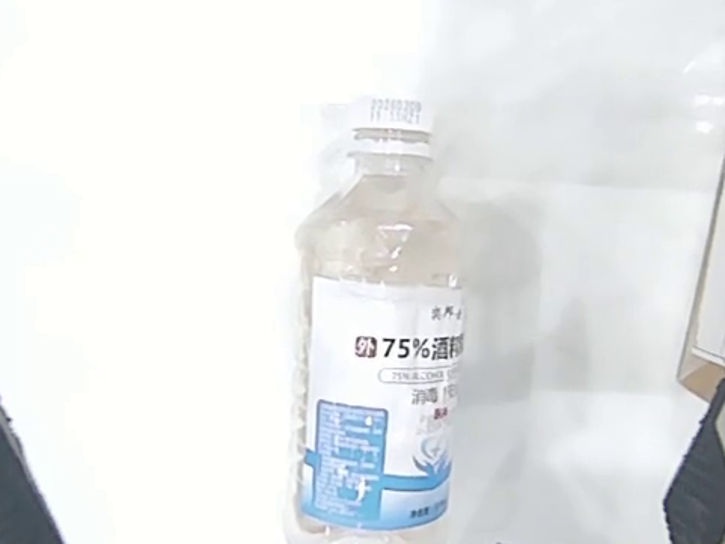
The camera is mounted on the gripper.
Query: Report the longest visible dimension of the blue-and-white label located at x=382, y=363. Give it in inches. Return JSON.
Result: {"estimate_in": 3.5}
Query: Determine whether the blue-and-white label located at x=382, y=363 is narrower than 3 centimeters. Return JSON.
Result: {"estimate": false}
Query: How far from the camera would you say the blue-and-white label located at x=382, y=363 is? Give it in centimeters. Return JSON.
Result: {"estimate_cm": 25.1}
